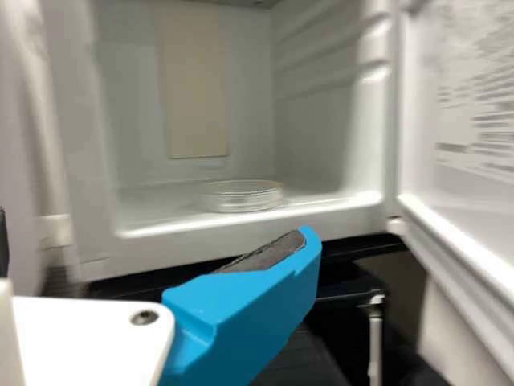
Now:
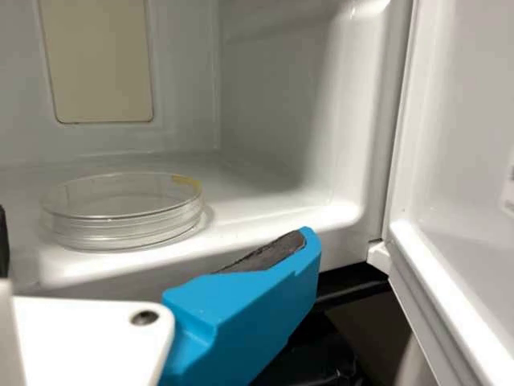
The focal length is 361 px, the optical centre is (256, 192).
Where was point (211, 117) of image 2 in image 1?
[270, 150]
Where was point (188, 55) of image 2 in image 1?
[254, 107]
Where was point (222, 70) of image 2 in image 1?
[278, 116]
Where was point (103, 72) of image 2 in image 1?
[197, 120]
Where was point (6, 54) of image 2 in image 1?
[138, 109]
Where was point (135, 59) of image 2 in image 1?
[219, 111]
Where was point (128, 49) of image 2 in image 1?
[214, 104]
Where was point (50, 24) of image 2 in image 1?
[166, 89]
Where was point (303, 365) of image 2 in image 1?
[346, 290]
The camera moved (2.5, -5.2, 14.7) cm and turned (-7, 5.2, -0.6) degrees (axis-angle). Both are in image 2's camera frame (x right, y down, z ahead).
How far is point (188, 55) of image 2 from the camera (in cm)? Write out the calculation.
Match in image 1: (254, 107)
Lens distortion: small
Corrected for the turn = (254, 107) rotated by (7, -5.2, 0.6) degrees = (222, 58)
Disparity in x = 222 - 188 = 34 px
Pixels from centre = 222 - 256 = -34 px
Depth = (focal length · move right - pixels from centre · move ahead) / disparity = (361 · 2.5 - (-34) · 14.7) / 34 = (902.5 - (-499.8)) / 34 = 1402.3 / 34 = 41.2 cm
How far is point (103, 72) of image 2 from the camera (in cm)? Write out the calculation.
Match in image 1: (197, 120)
Lens distortion: small
Corrected for the turn = (197, 120) rotated by (7, -5.2, 0.6) degrees = (161, 70)
Disparity in x = 161 - 103 = 58 px
Pixels from centre = 161 - 256 = -95 px
Depth = (focal length · move right - pixels from centre · move ahead) / disparity = (361 · 2.5 - (-95) · 14.7) / 58 = (902.5 - (-1396.5)) / 58 = 2299 / 58 = 39.6 cm
